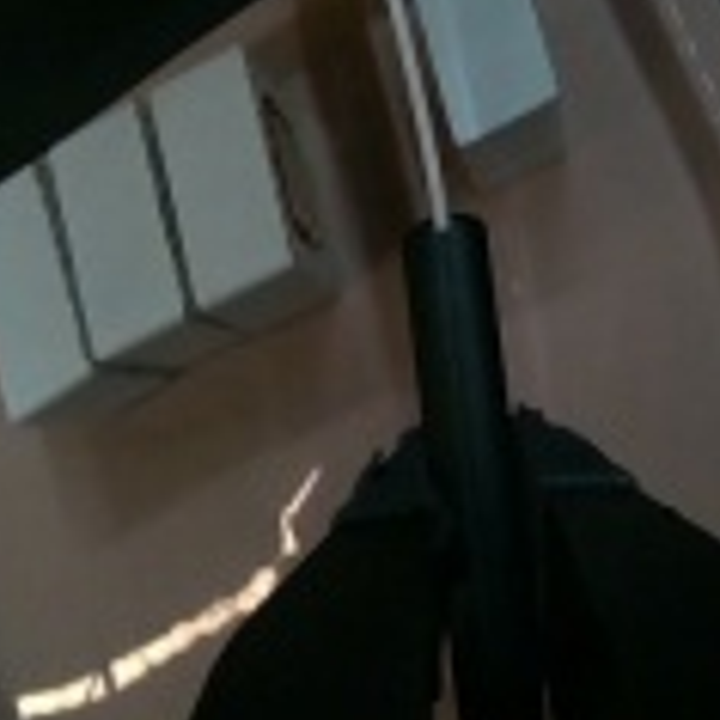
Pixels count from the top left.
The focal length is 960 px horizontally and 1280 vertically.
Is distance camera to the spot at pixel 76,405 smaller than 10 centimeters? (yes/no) no
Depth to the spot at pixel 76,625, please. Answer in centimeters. Around 25.4 centimeters.
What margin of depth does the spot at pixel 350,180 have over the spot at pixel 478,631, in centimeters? Approximately 12.8 centimeters.
